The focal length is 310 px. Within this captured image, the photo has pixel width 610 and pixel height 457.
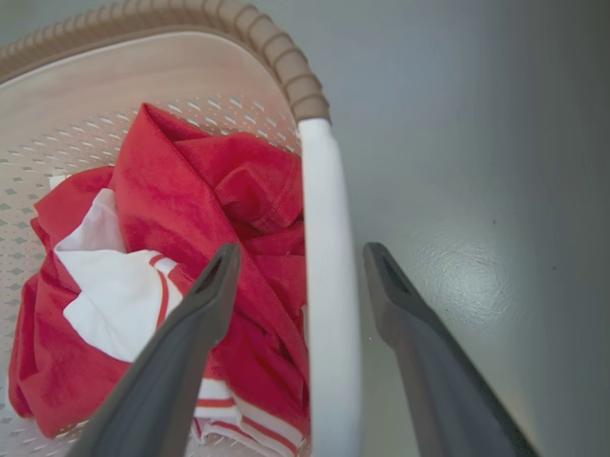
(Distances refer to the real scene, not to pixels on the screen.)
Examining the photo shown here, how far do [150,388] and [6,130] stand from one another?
0.19m

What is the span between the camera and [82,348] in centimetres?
16.9

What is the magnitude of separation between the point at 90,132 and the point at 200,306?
0.15 meters

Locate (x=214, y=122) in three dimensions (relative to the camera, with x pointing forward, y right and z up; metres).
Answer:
(0.162, -0.048, 0.056)

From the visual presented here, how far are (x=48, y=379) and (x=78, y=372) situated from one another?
1.6 cm

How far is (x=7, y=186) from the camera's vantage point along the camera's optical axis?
0.601 feet

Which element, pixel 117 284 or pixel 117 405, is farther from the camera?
pixel 117 284

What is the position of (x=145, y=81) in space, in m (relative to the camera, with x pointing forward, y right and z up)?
(0.143, -0.077, 0.071)

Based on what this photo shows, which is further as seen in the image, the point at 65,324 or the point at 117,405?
the point at 65,324

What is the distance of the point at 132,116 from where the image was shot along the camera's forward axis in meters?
0.16

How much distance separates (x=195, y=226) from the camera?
0.15 metres

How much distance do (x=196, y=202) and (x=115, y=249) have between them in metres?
0.05

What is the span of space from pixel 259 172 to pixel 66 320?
14.4 cm

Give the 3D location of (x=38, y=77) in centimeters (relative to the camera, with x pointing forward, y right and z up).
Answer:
(13.4, -12.4, 7.1)

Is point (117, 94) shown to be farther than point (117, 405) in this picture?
Yes

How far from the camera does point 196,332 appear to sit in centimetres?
7.5

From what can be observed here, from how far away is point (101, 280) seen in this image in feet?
0.48

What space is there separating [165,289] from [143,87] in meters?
0.10

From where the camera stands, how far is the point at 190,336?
0.07m

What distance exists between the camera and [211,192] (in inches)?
6.04

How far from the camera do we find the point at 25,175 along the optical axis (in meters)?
0.18
